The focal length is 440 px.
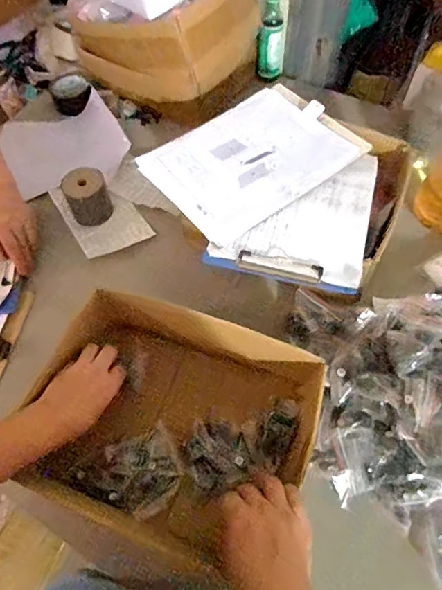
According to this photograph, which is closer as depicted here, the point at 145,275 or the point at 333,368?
the point at 333,368

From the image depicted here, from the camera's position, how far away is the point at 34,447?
46.8cm

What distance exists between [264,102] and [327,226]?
29.3cm

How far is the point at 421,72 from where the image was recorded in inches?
35.84

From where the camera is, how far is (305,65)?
1.02m

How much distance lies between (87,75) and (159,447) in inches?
34.46

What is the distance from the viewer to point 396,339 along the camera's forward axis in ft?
1.97

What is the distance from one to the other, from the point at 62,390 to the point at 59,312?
251mm

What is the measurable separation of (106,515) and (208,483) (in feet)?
0.43

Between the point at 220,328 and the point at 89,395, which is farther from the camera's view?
the point at 220,328

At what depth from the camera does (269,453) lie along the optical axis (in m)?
0.57

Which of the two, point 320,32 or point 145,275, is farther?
point 320,32

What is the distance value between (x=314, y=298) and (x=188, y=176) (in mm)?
278

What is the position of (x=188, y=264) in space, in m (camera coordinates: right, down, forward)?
(-0.058, -0.054, 0.774)

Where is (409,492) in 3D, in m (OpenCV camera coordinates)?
(0.221, 0.231, 0.527)

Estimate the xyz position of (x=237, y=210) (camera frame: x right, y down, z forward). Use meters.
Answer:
(0.026, -0.129, 0.665)

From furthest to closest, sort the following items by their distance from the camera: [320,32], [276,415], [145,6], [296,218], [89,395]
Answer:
[320,32]
[145,6]
[296,218]
[276,415]
[89,395]

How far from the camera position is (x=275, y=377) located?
1.964ft

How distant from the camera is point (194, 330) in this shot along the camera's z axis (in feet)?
2.04

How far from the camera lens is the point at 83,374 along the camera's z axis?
1.762 feet

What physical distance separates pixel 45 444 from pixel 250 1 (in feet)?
2.96

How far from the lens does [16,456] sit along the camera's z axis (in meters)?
0.45

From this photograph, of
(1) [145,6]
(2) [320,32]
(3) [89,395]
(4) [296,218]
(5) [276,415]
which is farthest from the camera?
(2) [320,32]
